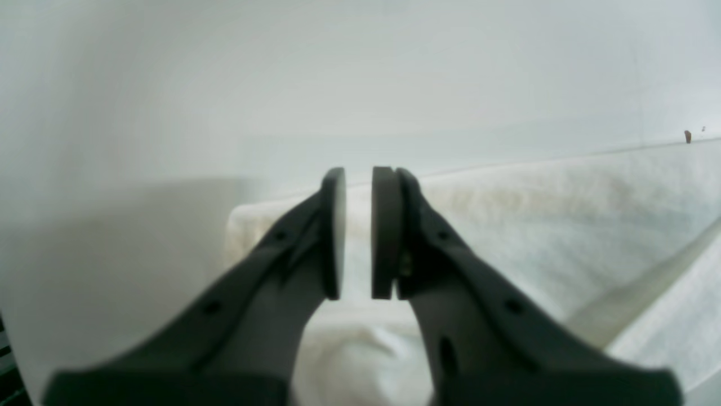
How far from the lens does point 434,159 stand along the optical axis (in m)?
0.165

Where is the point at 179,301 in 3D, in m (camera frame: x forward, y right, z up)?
(0.193, -0.118, -0.061)

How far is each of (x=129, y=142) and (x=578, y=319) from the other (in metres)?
0.280

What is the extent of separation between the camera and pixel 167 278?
0.193 meters

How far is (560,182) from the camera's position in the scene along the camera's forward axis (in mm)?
157

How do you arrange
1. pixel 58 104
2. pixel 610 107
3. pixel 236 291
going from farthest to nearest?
pixel 58 104 > pixel 610 107 > pixel 236 291

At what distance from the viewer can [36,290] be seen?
0.678 ft

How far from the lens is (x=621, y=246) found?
0.511ft

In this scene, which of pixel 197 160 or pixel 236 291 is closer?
pixel 236 291

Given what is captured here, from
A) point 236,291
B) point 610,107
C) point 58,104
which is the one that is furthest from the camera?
point 58,104

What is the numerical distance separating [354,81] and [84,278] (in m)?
0.218

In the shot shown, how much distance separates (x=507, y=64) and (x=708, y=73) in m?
0.097

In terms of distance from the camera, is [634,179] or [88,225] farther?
[88,225]

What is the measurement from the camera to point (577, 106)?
0.507ft

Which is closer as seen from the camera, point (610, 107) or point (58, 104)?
point (610, 107)

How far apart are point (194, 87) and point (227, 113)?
2.7 centimetres

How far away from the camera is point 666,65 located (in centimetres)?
14.9

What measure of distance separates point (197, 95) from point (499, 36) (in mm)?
173

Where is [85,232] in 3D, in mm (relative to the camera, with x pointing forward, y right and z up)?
(198, -185, -17)

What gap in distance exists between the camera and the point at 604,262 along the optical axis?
0.515ft

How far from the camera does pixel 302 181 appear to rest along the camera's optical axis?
0.577ft

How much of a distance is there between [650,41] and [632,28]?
0.011m

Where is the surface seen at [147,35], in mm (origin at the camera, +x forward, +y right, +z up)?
(182, -132, 103)
